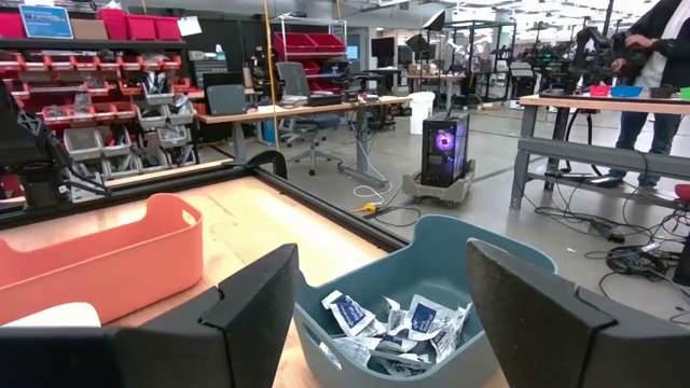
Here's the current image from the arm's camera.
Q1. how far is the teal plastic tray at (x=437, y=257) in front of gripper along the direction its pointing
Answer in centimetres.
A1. Close to 23.7 cm.

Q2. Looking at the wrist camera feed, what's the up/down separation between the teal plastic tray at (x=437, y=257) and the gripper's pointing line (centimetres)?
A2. Estimate: 14.0 cm down.

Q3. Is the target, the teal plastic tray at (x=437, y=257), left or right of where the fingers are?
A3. Easy: right.

